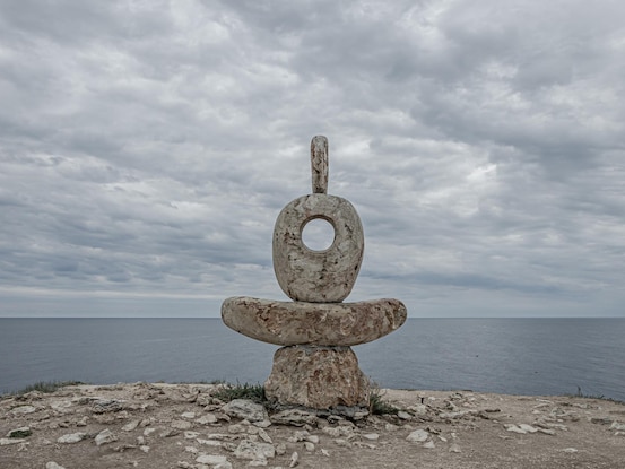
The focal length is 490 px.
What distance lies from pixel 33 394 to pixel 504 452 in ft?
27.0

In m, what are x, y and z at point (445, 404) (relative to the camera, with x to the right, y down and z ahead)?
(2.73, 3.47, 10.08)

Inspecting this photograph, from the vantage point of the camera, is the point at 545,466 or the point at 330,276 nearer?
the point at 545,466

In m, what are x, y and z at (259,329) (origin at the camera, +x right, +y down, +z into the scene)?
(-0.88, 1.58, 8.22)

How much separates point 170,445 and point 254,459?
1.20 m

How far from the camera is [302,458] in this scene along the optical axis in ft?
21.2

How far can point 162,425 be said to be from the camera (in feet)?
23.9

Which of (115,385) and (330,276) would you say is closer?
(330,276)

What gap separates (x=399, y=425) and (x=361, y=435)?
3.54 ft

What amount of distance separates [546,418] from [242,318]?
6034 millimetres

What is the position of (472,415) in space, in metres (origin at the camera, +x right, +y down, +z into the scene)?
(3.00, 3.39, 9.21)

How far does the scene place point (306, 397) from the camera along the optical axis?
26.6ft

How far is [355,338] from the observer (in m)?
8.31

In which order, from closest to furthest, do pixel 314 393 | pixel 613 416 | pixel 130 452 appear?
pixel 130 452, pixel 314 393, pixel 613 416

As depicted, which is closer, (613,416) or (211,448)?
(211,448)

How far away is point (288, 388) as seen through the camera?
8.22 meters

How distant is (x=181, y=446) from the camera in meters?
6.53

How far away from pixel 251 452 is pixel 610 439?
5.90m

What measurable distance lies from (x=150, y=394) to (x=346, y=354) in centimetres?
365

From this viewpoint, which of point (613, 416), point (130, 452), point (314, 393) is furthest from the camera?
point (613, 416)

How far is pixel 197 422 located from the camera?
7481mm

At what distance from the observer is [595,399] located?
38.3 ft

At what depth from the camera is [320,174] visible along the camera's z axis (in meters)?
9.05
